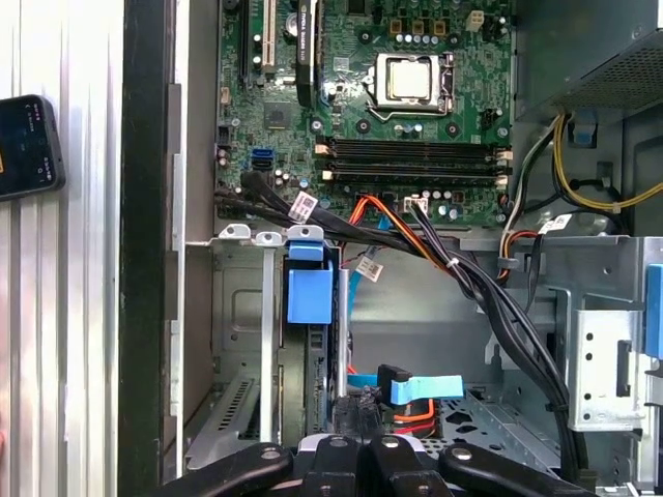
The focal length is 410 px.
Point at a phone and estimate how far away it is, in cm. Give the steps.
Pixel: (26, 144)
Edges: (32, 94), (32, 193)
Span in pixels = 193 - 94 = 99 px
True span: about 8.1 cm
Depth = focal length * true span / span in pixels = 410 * 8.1 / 99 = 33.5 cm
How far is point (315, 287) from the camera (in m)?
0.201
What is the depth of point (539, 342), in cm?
25.2
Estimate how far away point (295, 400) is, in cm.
20.6
